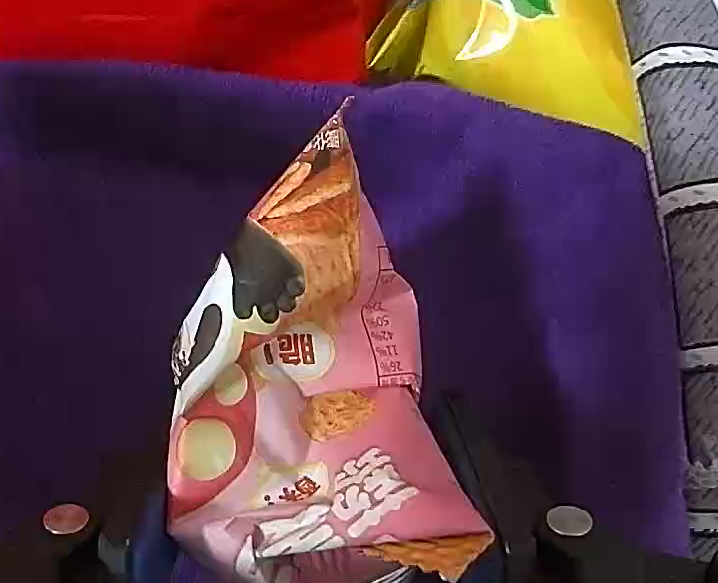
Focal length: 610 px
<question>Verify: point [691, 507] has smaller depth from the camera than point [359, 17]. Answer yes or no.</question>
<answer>Yes</answer>
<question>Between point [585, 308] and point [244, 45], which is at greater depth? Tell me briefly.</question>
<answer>Point [244, 45] is more distant.</answer>
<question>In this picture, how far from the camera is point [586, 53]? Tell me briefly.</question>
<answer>16.1 cm or so.</answer>
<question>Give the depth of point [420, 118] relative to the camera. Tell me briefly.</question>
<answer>16.2 cm from the camera.</answer>
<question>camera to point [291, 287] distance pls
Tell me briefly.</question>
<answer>9.5 cm.</answer>
